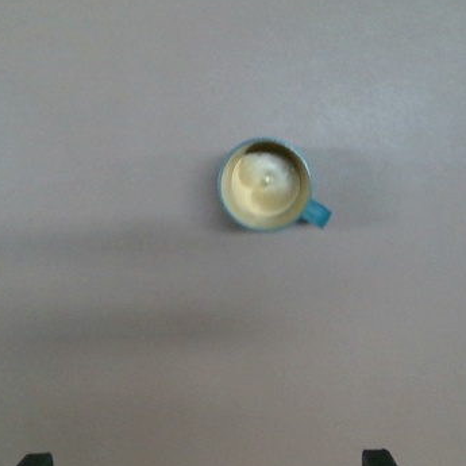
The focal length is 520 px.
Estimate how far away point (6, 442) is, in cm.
62.0
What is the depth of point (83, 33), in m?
0.530
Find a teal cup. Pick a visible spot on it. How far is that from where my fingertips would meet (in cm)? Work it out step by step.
Where the fingertips would meet: at (210, 458), depth ~ 16.4 cm
Teal cup: at (264, 178), depth ~ 54.5 cm
Ahead = object depth - fingertip depth = 54.5 - 16.4 = 38.1 cm
Right of the fingertips ~ 3.0 cm
Down from the fingertips ~ -15.3 cm
Straight-line distance = sqrt(ahead**2 + right**2 + down**2) = sqrt(38.1**2 + 3.0**2 + (-15.3)**2) = 41.2 cm
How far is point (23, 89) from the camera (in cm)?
54.4
